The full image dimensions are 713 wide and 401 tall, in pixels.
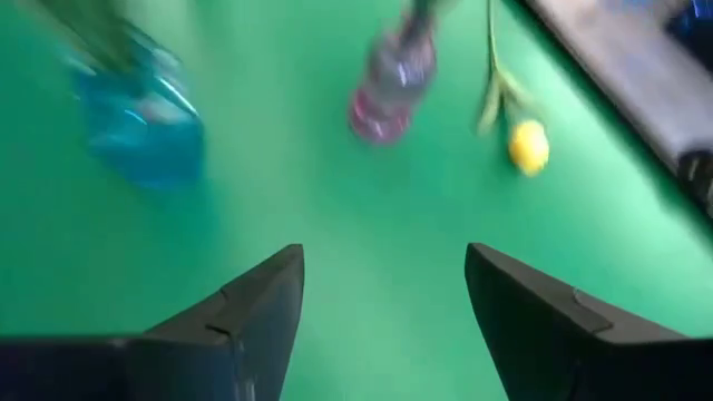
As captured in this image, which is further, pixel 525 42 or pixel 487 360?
pixel 525 42

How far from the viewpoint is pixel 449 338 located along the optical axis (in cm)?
30.8

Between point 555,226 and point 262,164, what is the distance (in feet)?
0.999

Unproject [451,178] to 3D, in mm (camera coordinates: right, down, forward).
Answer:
(102, -20, 380)

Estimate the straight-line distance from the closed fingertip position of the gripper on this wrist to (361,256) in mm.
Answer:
219

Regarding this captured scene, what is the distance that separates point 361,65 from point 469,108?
137 mm

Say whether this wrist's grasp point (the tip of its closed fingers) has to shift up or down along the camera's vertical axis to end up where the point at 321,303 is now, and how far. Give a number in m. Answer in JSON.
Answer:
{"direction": "down", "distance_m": 0.069}

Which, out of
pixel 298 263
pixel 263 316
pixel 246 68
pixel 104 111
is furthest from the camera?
pixel 246 68

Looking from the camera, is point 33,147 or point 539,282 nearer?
point 539,282

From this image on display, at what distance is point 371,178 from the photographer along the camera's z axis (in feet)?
1.189

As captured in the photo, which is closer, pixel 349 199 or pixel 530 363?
pixel 530 363

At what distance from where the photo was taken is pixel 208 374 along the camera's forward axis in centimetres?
5.3

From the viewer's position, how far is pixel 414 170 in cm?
37.6

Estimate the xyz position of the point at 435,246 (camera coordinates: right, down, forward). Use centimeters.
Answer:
(7.6, 4.5, 34.2)

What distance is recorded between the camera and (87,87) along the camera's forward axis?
220 millimetres

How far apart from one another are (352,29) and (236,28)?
5.43 inches

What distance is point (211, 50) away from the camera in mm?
395

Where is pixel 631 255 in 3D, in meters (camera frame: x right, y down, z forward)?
(0.290, 0.060, 0.377)

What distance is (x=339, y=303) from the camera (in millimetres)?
304

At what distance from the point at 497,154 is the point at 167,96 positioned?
32.8cm

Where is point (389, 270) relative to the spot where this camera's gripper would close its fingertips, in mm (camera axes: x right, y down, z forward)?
(21, 45, 215)

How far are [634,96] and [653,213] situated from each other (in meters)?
0.173

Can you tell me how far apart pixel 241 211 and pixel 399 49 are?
192 millimetres

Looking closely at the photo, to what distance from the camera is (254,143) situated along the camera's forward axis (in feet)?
1.167

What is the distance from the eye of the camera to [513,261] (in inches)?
3.63

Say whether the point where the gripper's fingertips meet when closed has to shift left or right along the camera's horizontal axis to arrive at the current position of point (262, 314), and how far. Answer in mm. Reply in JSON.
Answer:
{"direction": "left", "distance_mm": 28}

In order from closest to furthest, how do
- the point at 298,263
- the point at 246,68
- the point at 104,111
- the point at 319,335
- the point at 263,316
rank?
the point at 263,316, the point at 298,263, the point at 104,111, the point at 319,335, the point at 246,68
